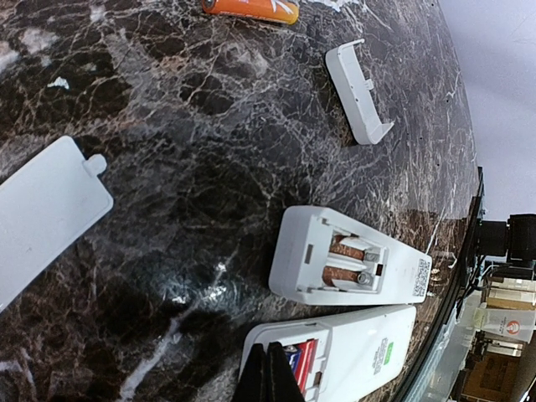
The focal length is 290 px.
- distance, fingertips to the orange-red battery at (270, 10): 0.129m
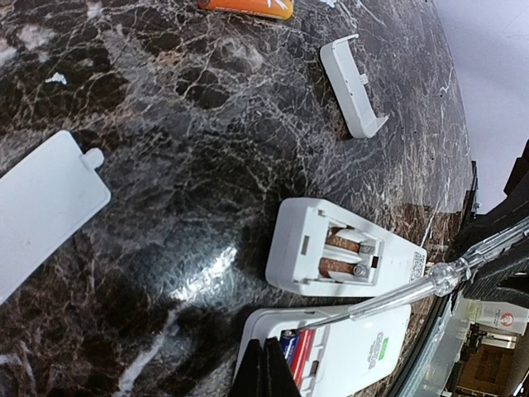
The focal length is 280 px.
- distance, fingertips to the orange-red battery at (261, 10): 0.129m
